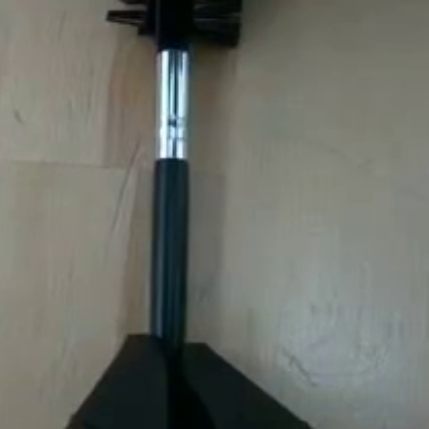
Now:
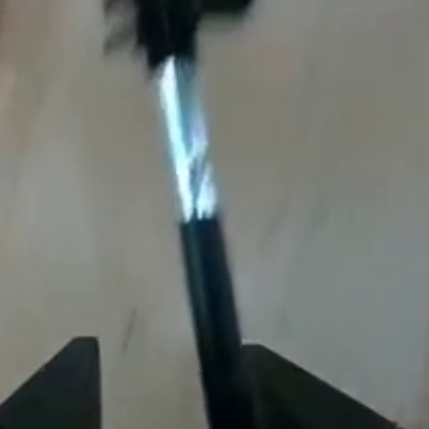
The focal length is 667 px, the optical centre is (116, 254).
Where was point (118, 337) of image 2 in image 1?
out of view
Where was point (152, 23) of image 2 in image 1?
moved
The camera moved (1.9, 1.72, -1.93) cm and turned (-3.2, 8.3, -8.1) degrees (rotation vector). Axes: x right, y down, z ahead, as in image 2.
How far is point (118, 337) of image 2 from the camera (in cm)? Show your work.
Same point in image 1: out of view, so can't triangulate
Depth by eye ~ 13.0 cm
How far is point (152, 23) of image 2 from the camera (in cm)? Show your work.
Same point in image 1: it moved, so can't triangulate
Depth by eye ~ 8.9 cm
